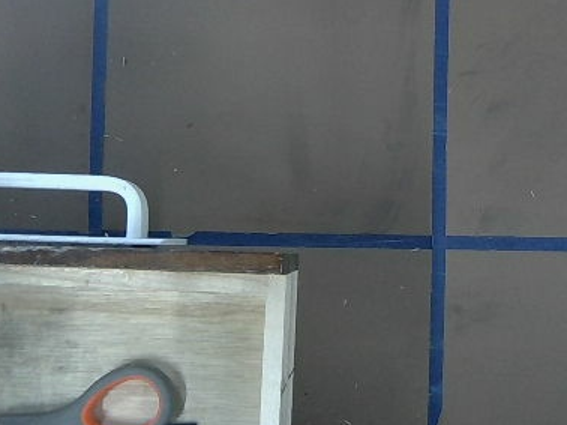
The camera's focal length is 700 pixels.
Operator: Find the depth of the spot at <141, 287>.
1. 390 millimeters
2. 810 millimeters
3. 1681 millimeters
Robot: 1. 390 millimeters
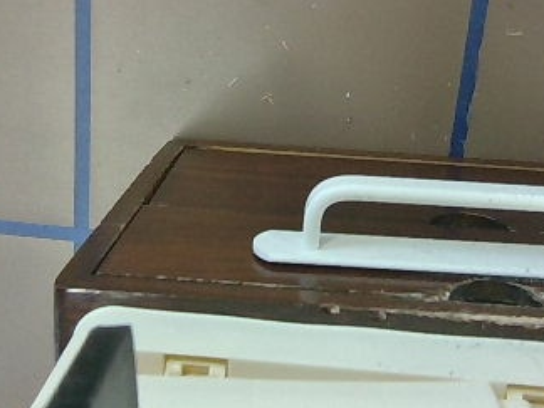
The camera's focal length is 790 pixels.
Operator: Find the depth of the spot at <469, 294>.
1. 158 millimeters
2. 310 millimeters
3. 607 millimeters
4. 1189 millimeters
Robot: 2. 310 millimeters
